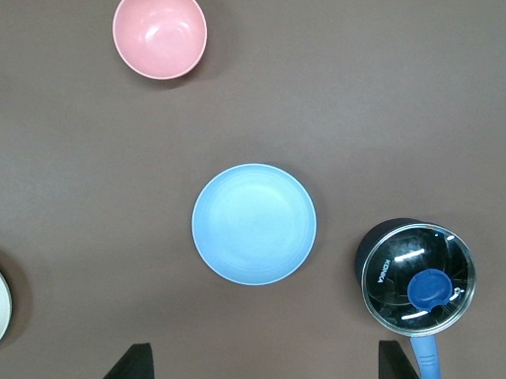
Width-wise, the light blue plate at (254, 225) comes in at 19.9 centimetres.
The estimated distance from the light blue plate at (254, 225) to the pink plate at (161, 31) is 33.5 centimetres.
